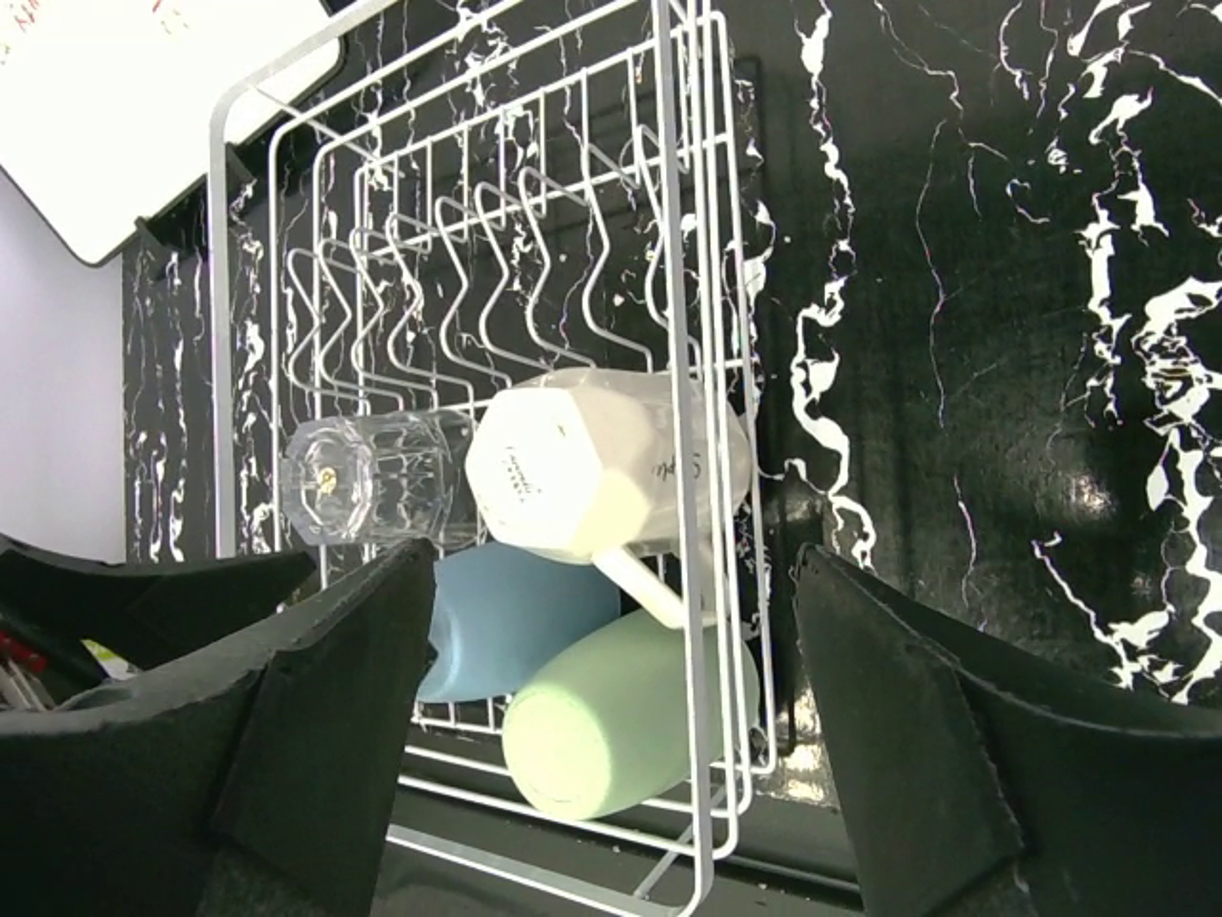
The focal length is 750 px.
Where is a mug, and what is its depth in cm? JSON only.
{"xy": [596, 726], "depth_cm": 26.7}
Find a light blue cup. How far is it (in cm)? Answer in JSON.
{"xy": [510, 610], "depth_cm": 32.8}
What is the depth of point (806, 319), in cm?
35.2
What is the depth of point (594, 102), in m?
0.422
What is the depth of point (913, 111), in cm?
32.6
